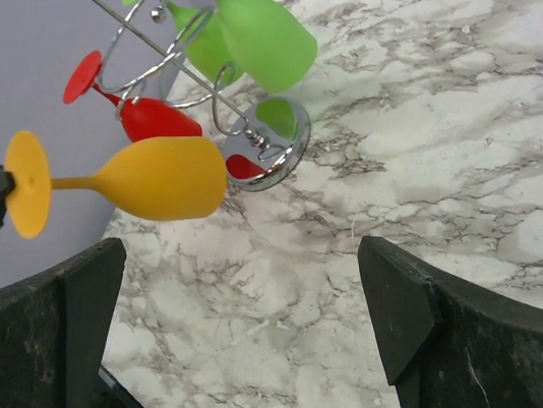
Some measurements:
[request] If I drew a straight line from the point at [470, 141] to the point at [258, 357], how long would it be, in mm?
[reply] 320 millimeters
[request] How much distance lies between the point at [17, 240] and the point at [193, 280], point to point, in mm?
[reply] 380 millimeters
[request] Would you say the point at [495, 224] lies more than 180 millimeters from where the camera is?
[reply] yes
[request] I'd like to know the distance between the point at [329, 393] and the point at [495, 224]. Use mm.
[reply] 219 millimeters
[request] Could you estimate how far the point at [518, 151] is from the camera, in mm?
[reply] 368 millimeters
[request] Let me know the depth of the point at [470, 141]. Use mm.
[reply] 399 millimeters
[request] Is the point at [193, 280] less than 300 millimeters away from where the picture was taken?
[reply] no
